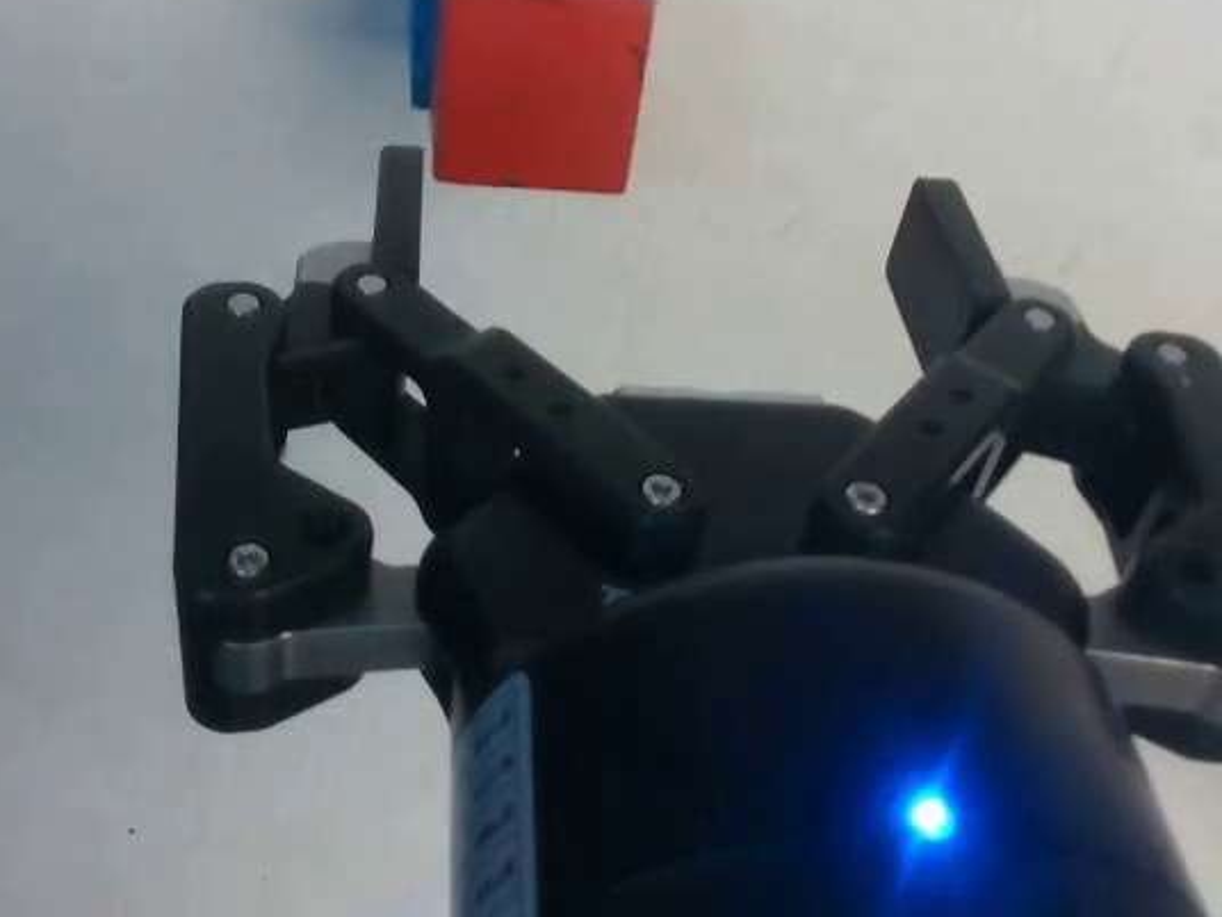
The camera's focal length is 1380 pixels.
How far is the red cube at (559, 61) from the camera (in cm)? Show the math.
Actual size ~ 4.9 cm
Edge pixels: (437, 53), (644, 67)
Size in the image = sqrt((644 - 437)**2 + (67 - 53)**2) = 207 px
Distance from the camera = focal length * actual size / size in the image = 1380 * 4.9 / 207 = 32.7 cm
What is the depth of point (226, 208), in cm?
45.2
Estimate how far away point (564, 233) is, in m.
0.462
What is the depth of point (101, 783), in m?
0.599
